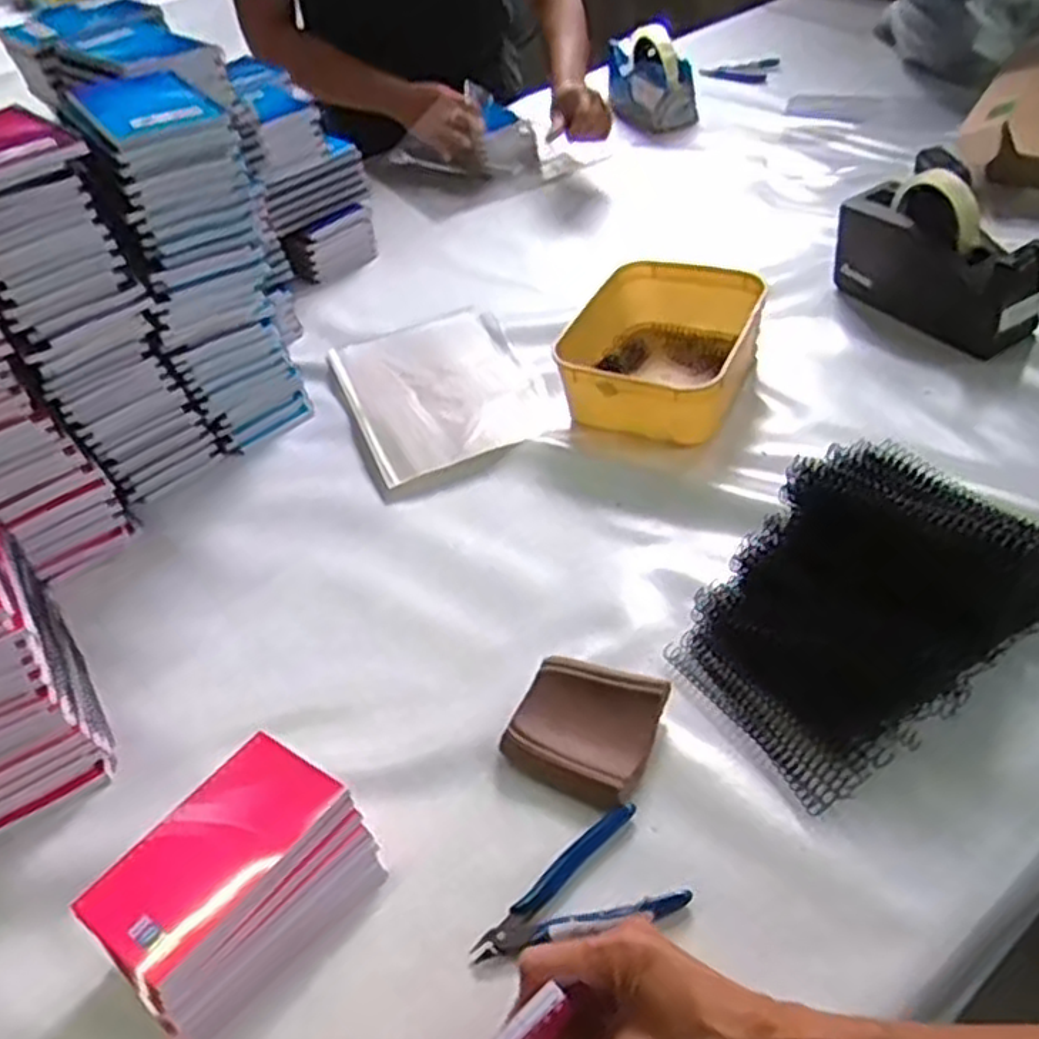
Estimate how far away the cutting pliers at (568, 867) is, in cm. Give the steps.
Edges: (473, 962), (693, 892)
Real size across the view ≈ 13.0 cm
Apparent size = sqrt((693 - 473)^2 + (962 - 892)^2) = 231 px
Focal length ≈ 870 px
Depth = focal length * real size / apparent size = 870 * 13.0 / 231 = 49.0 cm
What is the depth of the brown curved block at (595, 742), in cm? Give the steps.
Edges: (635, 673), (578, 801)
Real size across the view ≈ 8.9 cm
Apparent size = sqrt((635 - 578)^2 + (801 - 673)^2) = 140 px
Depth = focal length * real size / apparent size = 870 * 8.9 / 140 = 55.3 cm
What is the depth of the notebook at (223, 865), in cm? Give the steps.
Edges: (125, 978), (340, 780)
Real size across the view ≈ 16.0 cm
Apparent size = sqrt((340 - 125)^2 + (978 - 780)^2) = 292 px
Depth = focal length * real size / apparent size = 870 * 16.0 / 292 = 47.7 cm
